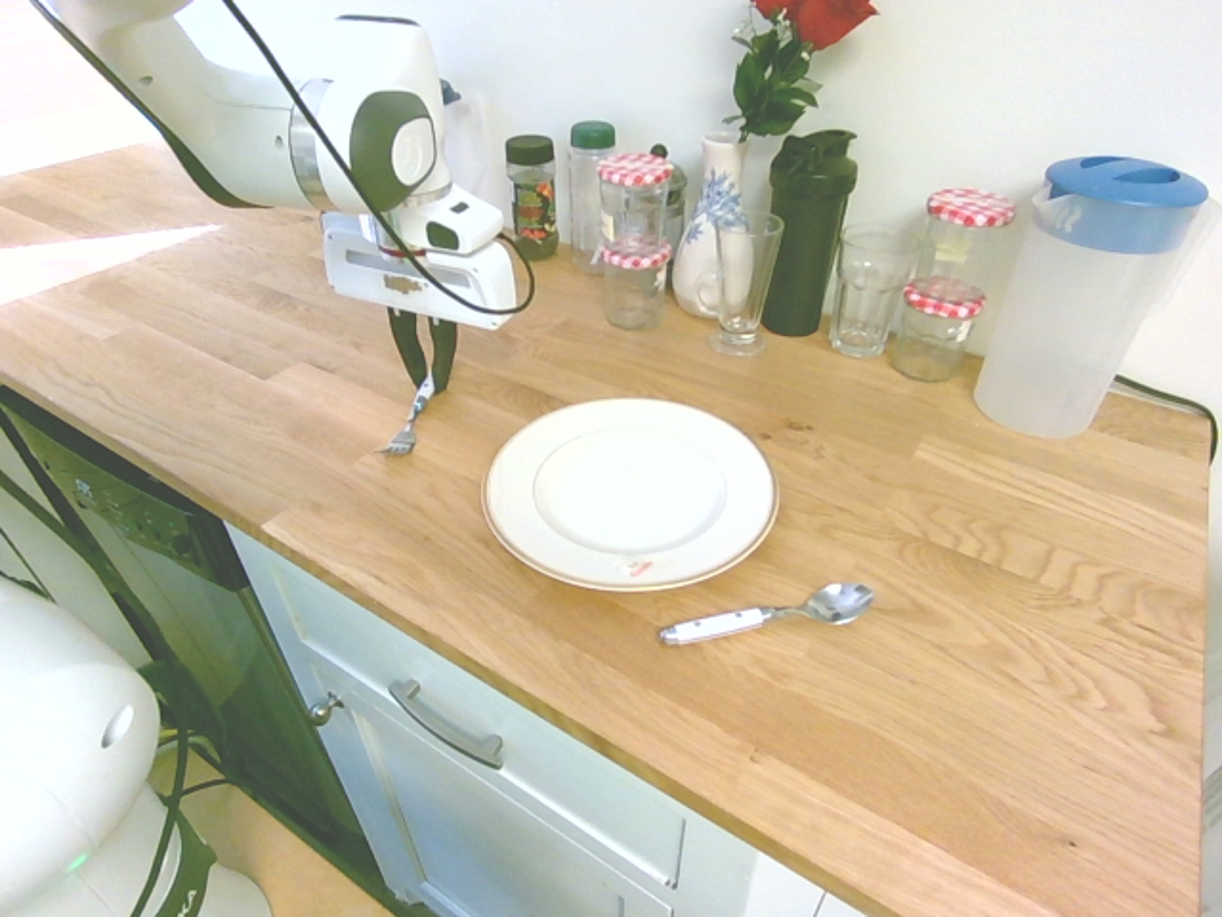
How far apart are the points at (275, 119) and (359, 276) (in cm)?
21.3
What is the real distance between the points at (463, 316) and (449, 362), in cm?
7.4
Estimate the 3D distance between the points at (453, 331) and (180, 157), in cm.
27.2
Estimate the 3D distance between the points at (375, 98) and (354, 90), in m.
0.015
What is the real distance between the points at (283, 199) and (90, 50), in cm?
14.5
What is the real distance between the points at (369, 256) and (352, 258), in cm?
2.3
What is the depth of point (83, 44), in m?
0.443
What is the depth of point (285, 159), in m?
0.541
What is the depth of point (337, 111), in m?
0.528
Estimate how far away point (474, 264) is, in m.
0.666
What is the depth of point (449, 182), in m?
0.677
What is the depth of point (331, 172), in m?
0.540
